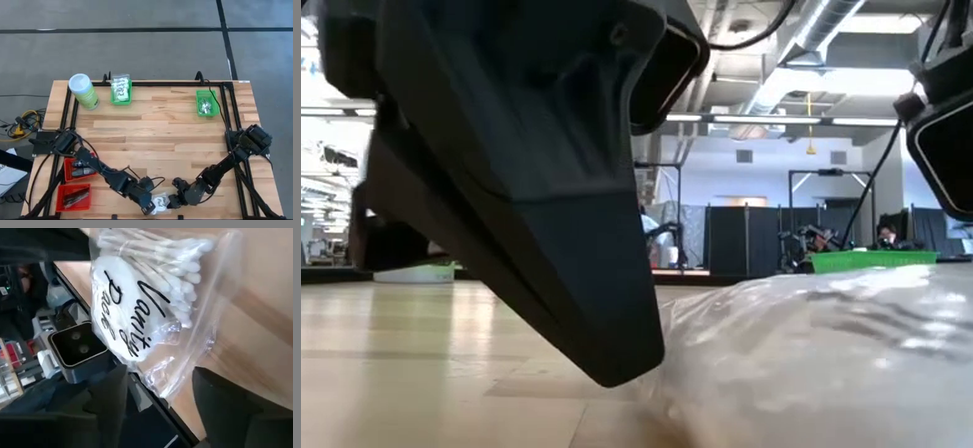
Pixel (143, 316) or pixel (225, 403), which one's closer? Reply in plain English.
Answer:
pixel (225, 403)
Quick one: depth of pixel (8, 259)? Roughly is fine. Reply in plain English.
Answer:
Roughly 134 mm from the viewpoint.
Checking: how far is pixel (287, 390) from my camera right now? Roughly is fine. Reply in plain English.
Answer:
70 mm from the camera.
